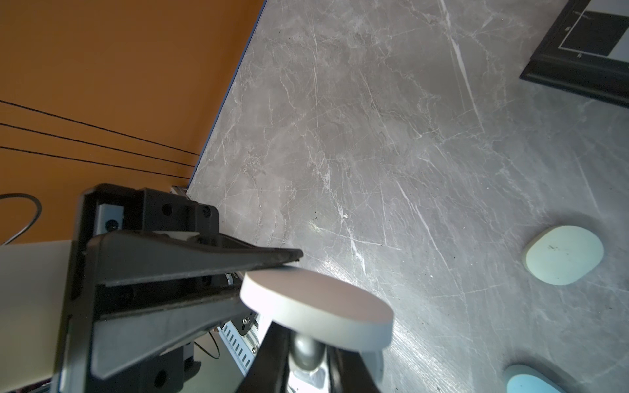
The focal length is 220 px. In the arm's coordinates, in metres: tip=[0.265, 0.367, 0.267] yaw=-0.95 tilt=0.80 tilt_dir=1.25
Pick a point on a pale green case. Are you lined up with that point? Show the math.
Pale green case: pixel (563, 253)
Where the gripper would land if it went straight down: (398, 253)
Gap right in the image ≈ 0.152 m
Gap up in the image ≈ 0.011 m
Image right, in the arm's axes = (cos(yaw), sin(yaw)) = (cos(-0.95), sin(-0.95)) = (0.582, -0.813)
Image up, in the arm's axes = (-sin(yaw), cos(yaw)) = (0.813, 0.582)
Move = gap right × image right + gap up × image up = 0.152 × (0.582, -0.813) + 0.011 × (0.813, 0.582) = (0.097, -0.117) m
New position = tip + move = (0.265, 0.367) + (0.097, -0.117) = (0.362, 0.250) m
Distance to move = √(0.097² + (-0.117)²) = 0.152 m
Lined up (within 0.02 m)? 0.152 ≥ 0.02, so no
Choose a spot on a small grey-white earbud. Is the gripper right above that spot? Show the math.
Small grey-white earbud: pixel (305, 352)
Where the gripper would land if it went straight down: (398, 253)
Gap right in the image ≈ 0.010 m (as if seen from straight overhead; perspective puts the point's pixel left of the landing spot)
Gap up in the image ≈ -0.003 m
Image right, in the arm's axes = (cos(yaw), sin(yaw)) = (cos(-0.95), sin(-0.95)) = (0.582, -0.813)
Image up, in the arm's axes = (-sin(yaw), cos(yaw)) = (0.813, 0.582)
Move = gap right × image right + gap up × image up = 0.010 × (0.582, -0.813) + (-0.003) × (0.813, 0.582) = (0.003, -0.010) m
New position = tip + move = (0.265, 0.367) + (0.003, -0.010) = (0.268, 0.357) m
Distance to move = √(0.003² + (-0.010)²) = 0.010 m
Lined up (within 0.02 m)? 0.010 < 0.02, so yes
